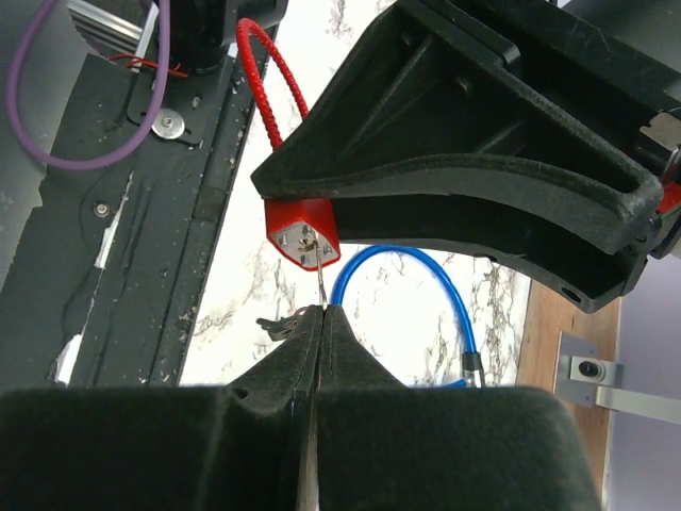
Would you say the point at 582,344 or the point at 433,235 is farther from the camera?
the point at 582,344

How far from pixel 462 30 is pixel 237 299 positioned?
346 millimetres

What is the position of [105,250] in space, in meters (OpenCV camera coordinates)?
(-0.207, -0.006, 0.361)

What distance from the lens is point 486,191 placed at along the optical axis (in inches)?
4.40

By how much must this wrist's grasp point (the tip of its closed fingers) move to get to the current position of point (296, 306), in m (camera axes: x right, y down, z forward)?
(-0.044, 0.032, 0.296)

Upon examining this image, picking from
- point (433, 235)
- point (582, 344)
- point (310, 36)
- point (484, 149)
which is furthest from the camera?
point (582, 344)

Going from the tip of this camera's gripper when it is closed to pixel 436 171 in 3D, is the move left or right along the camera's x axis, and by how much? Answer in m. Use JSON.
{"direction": "right", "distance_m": 0.031}

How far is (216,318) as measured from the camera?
403 mm

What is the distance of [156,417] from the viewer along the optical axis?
0.032 meters

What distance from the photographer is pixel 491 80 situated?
0.108m

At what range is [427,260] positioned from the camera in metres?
0.530

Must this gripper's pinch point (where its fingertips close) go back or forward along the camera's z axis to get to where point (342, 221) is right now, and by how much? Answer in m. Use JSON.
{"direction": "forward", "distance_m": 0.028}

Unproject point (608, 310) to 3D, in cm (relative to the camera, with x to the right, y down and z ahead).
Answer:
(45.4, 9.0, 71.0)

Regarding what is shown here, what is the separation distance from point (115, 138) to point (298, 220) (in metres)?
0.310

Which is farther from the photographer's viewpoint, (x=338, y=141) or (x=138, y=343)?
(x=138, y=343)

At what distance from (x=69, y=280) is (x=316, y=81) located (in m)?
0.330

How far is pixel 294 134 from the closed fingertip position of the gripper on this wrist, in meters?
0.065

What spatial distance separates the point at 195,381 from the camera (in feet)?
1.272

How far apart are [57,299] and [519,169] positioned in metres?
0.372

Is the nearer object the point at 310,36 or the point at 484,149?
the point at 484,149

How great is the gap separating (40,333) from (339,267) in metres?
0.282

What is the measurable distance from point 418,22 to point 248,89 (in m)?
0.377

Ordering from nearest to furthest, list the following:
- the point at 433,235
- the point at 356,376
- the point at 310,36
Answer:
the point at 356,376, the point at 433,235, the point at 310,36

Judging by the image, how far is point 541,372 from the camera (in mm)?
607

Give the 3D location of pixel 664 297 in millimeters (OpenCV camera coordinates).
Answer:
(544, 67, 699)

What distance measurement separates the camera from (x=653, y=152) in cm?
9.0

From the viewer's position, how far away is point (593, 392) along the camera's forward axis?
2.064ft
